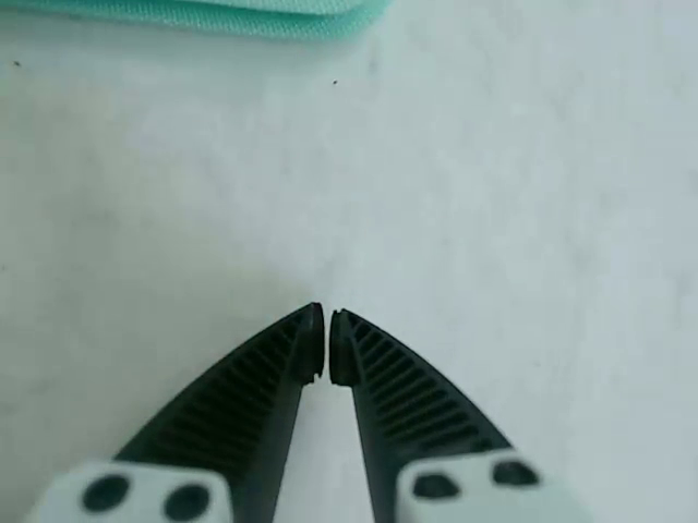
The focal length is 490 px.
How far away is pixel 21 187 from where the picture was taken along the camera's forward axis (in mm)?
159

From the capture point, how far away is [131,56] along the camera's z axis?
0.172 m

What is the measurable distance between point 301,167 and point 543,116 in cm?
10.2

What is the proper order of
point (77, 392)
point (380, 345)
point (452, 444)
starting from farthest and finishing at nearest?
point (77, 392) → point (380, 345) → point (452, 444)

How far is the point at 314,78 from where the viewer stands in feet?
0.604

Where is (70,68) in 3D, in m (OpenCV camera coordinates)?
(-0.098, -0.066, 0.166)

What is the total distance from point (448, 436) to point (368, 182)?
115 mm

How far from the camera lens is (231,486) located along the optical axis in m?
0.077

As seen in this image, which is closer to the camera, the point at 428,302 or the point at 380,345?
the point at 380,345

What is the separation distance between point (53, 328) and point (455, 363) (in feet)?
0.454

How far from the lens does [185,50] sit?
17.5 cm

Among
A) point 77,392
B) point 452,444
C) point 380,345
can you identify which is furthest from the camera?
point 77,392

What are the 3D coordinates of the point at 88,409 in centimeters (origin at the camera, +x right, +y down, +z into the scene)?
(-8.7, 4.7, 15.8)

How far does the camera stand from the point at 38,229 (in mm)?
159

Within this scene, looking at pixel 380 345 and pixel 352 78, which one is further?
pixel 352 78

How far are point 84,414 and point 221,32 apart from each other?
0.457 ft

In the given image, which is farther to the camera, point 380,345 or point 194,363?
point 194,363

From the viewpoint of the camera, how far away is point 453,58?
0.647ft

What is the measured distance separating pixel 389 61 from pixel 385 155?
1.47 inches

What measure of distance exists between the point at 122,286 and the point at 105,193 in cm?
3.2

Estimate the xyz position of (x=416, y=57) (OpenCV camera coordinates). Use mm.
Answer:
(22, -81, 194)

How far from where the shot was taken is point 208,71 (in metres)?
0.177

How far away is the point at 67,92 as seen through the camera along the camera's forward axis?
0.165 m
